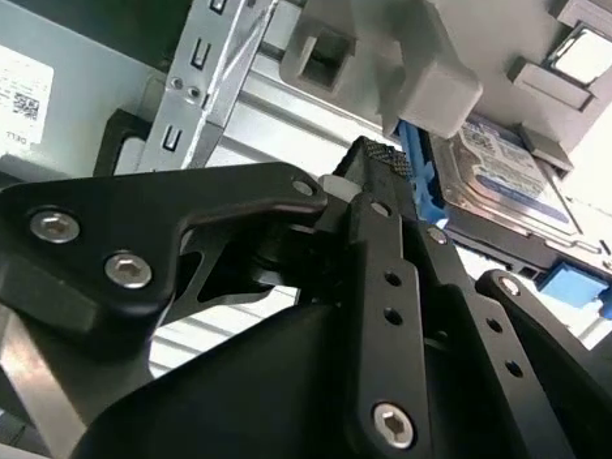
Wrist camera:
Q: What's the 3D distance the spot at pixel (35, 191) to the disk located at (500, 172), in millimeters?
A: 251 millimetres.
Q: What's the 3D distance the spot at pixel (465, 364) to the spot at pixel (493, 39), in millimeters?
A: 294 millimetres.
Q: What's the 3D distance the spot at pixel (115, 95) to the spot at pixel (227, 179), in millimeters?
A: 132 millimetres.
Q: What's the 3D distance the spot at pixel (232, 168) to the spot at pixel (467, 61), in millimeters?
A: 275 millimetres.
Q: The disk located at (500, 172) vs the spot at pixel (232, 168): is the first one farther from the camera? Write 1 for yes and 0 for no.
A: 1
Q: Camera distance of the spot at pixel (115, 95), in millimeters?
A: 211 millimetres.
Q: Give the depth of the spot at pixel (465, 364) relative to the camera. (Unit: millimeters)
A: 87 millimetres.
